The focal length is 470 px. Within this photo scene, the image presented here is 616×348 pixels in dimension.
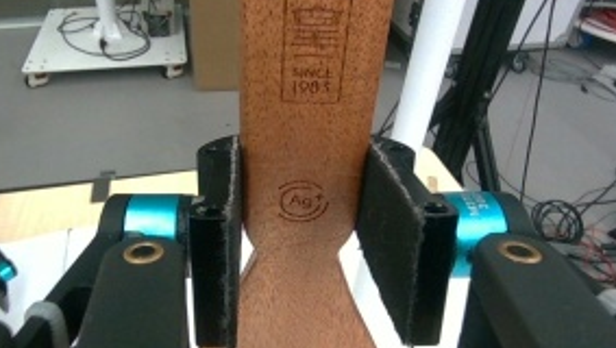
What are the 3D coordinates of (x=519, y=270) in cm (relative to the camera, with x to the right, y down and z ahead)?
(2.8, 1.3, 6.8)

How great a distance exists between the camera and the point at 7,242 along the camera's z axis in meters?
0.464

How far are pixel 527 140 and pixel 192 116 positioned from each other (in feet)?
4.181

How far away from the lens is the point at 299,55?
0.081 metres

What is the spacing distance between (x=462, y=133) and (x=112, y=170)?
1.078 m

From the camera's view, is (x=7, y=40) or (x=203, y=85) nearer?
(x=203, y=85)

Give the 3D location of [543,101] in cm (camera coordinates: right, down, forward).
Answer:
(99.0, -31.4, 212.7)

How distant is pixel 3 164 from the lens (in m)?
1.437

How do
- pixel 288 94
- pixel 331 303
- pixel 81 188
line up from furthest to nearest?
pixel 81 188, pixel 331 303, pixel 288 94

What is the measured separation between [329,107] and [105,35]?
2.143 metres

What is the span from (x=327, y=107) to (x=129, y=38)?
214.7 centimetres

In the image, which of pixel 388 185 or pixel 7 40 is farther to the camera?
pixel 7 40

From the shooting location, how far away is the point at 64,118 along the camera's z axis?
1.644 metres

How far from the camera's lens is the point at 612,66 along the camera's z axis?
2.382 m

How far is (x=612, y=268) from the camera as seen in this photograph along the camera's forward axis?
143.2 centimetres

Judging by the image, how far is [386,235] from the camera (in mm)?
88

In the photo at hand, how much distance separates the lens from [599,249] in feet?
4.879

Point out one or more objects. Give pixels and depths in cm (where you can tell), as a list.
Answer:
- paddle (325, 38): 8.0 cm
- white pole (456, 5)
